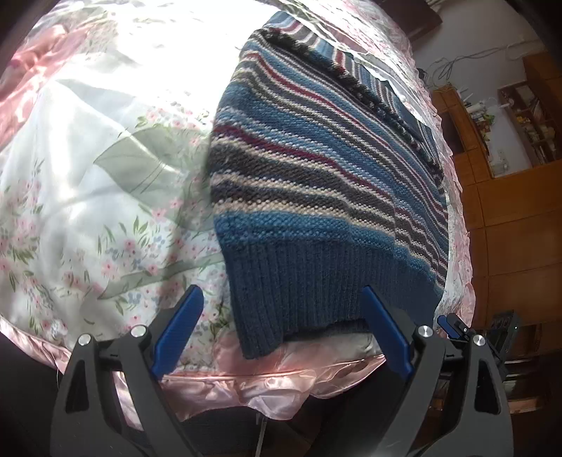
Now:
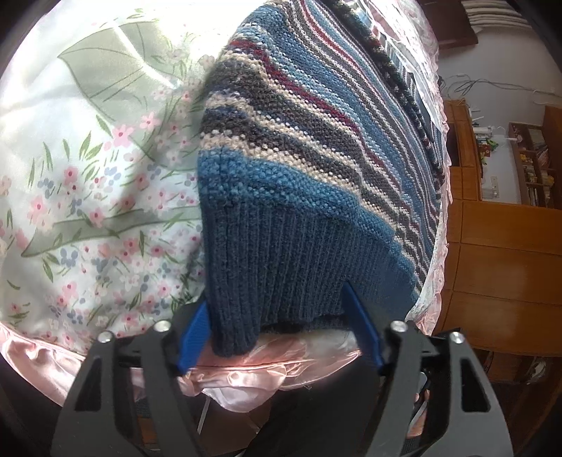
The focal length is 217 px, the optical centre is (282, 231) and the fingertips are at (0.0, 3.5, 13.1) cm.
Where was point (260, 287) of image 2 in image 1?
[276, 303]
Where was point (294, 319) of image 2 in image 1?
[311, 326]
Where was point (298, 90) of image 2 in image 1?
[275, 148]
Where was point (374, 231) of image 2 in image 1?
[371, 243]
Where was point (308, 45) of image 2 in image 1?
[277, 102]
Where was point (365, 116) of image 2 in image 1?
[342, 146]
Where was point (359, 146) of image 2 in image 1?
[337, 176]
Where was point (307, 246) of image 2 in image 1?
[309, 267]
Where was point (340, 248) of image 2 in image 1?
[340, 263]
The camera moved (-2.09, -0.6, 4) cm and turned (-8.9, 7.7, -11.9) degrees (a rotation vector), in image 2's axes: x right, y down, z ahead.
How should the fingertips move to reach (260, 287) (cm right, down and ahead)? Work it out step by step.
In image 1: (276, 303)
Lens distortion: small
With the camera's turn undone = (276, 303) rotated by (8.9, -7.7, 11.9) degrees = (236, 263)
Disparity in x = 236 - 260 = -24 px
Pixels from centre = 236 - 282 = -46 px
Depth = (focal length × move right - pixels from centre × move ahead) / disparity = (217 × (-2.09) - (-46) × 4) / (-24) = (-453.53 - (-184)) / (-24) = -269.53 / (-24) = 11.2 cm
Right of the camera = (x - centre x) × depth / focal length = (260 - 282) × 11.2 / 217 = -1.1 cm
Down from the camera = (y - centre y) × depth / focal length = (287 - 231) × 11.2 / 217 = 2.9 cm
From the fingertips = (right, down, depth) - fingertips = (-1.1, 2.9, 11.2) - (0.0, 3.5, 13.1) = (-1.1, -0.6, -1.9) cm
Would the fingertips close on that exact spot? yes
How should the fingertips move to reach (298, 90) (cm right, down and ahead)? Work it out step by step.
In image 1: (275, 148)
Lens distortion: significant, but it mostly cancels in the depth
With the camera's turn undone = (275, 148) rotated by (8.9, -7.7, 11.9) degrees = (267, 103)
Disparity in x = 267 - 298 = -31 px
Pixels from centre = 267 - 282 = -15 px
Depth = (focal length × move right - pixels from centre × move ahead) / disparity = (217 × (-2.09) - (-15) × 4) / (-31) = (-453.53 - (-60)) / (-31) = -393.53 / (-31) = 12.7 cm
Right of the camera ≈ 1.1 cm
Down from the camera ≈ -9.8 cm
From the fingertips = (right, down, depth) - fingertips = (1.1, -9.8, 12.7) - (0.0, 3.5, 13.1) = (1.1, -13.3, -0.4) cm
Would the fingertips close on that exact spot? no
